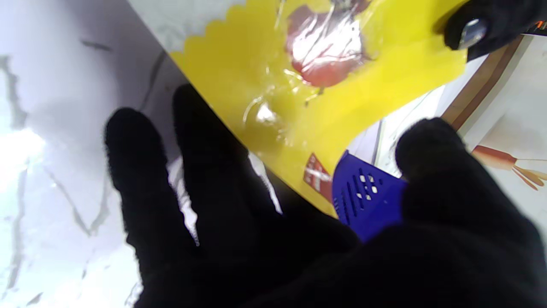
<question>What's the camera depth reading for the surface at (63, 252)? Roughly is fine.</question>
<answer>approx. 10 centimetres</answer>
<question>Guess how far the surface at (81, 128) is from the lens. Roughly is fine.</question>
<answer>approx. 9 centimetres</answer>
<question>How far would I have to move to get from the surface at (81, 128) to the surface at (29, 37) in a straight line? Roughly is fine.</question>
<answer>approx. 3 centimetres</answer>
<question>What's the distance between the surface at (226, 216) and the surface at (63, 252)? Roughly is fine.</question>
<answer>approx. 8 centimetres</answer>
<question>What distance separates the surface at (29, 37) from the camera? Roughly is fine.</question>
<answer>approx. 7 centimetres</answer>
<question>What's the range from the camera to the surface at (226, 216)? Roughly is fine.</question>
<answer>approx. 9 centimetres</answer>
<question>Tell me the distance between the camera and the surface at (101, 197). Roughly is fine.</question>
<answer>approx. 10 centimetres</answer>
